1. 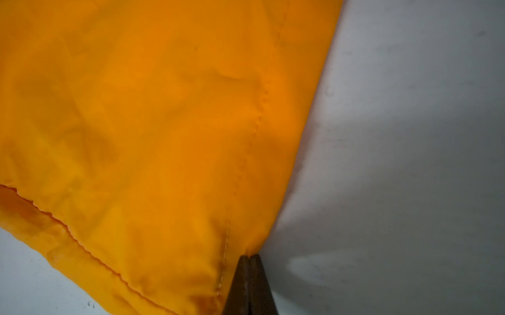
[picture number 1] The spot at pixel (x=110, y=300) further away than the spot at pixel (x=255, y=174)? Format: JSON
{"estimate": true}

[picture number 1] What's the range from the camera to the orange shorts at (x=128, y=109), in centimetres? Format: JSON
{"estimate_cm": 10.8}

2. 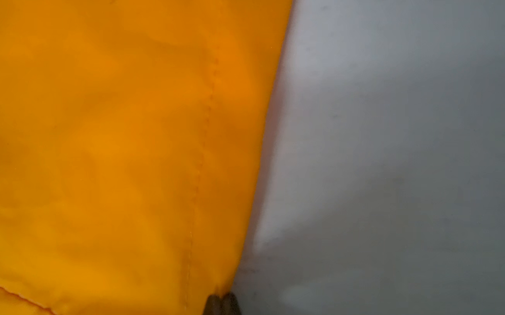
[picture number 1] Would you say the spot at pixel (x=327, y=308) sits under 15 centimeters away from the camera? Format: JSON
{"estimate": true}

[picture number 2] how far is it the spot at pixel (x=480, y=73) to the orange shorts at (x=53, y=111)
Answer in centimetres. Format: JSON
{"estimate_cm": 14.2}

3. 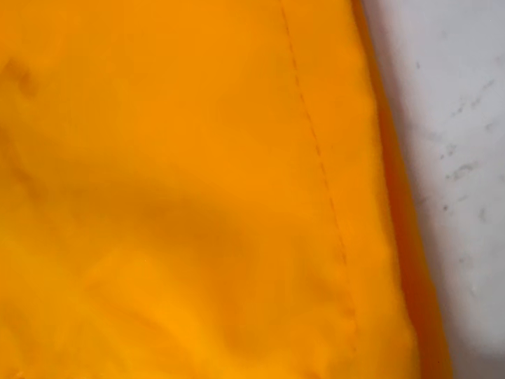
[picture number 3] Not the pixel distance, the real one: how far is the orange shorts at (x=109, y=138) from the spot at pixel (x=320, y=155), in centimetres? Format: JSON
{"estimate_cm": 8.3}

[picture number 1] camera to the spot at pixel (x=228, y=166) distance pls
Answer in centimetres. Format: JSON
{"estimate_cm": 9.1}

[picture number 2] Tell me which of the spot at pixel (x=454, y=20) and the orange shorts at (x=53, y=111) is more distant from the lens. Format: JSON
{"estimate": "orange shorts at (x=53, y=111)"}

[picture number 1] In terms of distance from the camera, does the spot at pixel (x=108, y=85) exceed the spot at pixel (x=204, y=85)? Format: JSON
{"estimate": true}

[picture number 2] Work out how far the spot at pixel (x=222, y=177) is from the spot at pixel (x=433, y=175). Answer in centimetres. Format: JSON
{"estimate_cm": 6.2}

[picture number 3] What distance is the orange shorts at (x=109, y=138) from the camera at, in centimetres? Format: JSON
{"estimate_cm": 16.5}

